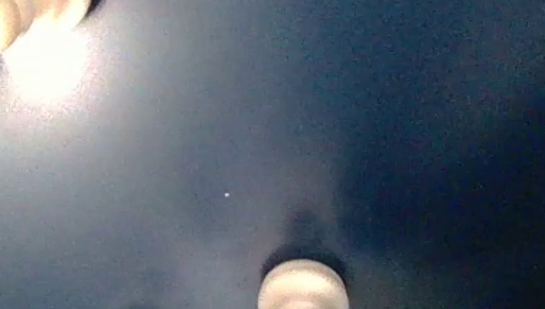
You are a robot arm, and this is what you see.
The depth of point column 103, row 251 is 10.9 centimeters.
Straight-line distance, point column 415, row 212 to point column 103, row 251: 5.5 centimeters.
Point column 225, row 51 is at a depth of 9.1 centimeters.
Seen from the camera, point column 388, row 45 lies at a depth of 8.9 centimeters.
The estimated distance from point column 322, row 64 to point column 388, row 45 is 1.0 centimeters.
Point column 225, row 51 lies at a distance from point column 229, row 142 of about 1.5 centimeters.
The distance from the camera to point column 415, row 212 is 10.3 centimeters.
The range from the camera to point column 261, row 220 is 10.5 centimeters.
